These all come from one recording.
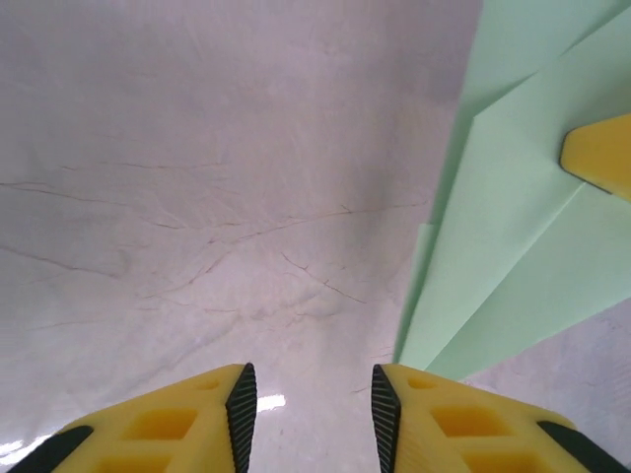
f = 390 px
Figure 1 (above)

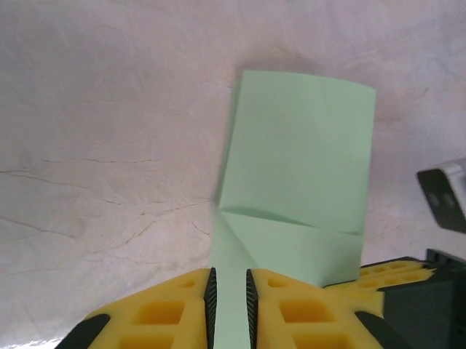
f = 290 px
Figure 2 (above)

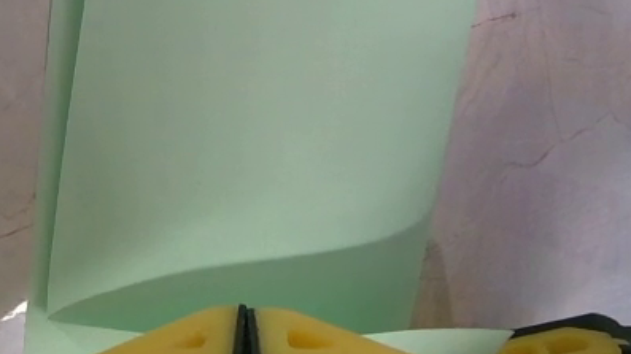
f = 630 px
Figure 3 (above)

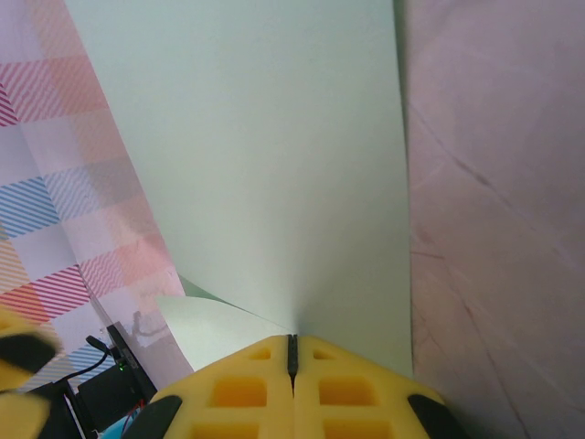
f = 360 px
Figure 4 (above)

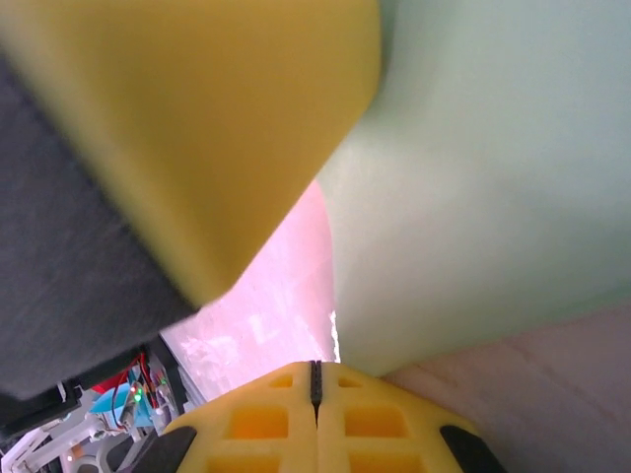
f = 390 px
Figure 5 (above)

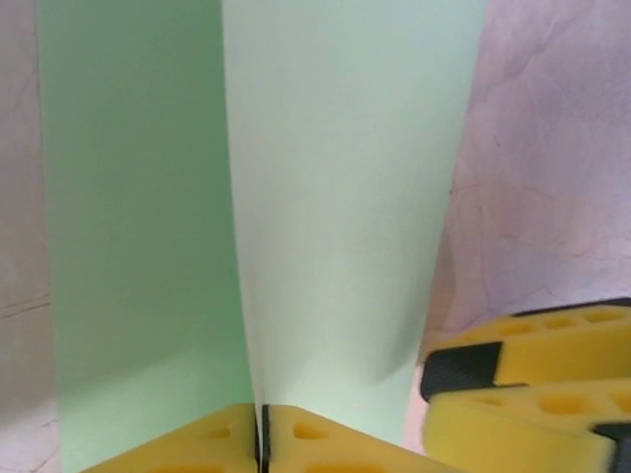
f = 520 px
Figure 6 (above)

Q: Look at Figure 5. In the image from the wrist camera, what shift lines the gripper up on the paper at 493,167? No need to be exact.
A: 21 mm to the right, 59 mm up.
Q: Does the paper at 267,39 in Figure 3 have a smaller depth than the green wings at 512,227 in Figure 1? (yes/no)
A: Yes.
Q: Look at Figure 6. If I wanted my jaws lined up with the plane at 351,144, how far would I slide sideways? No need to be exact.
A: 21 mm to the right.
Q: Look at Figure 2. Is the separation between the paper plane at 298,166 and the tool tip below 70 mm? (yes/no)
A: No.
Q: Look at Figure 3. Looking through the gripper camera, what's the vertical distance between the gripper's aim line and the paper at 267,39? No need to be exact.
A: 32 mm up.
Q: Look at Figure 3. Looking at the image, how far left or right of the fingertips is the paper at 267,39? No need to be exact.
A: 4 mm to the right.
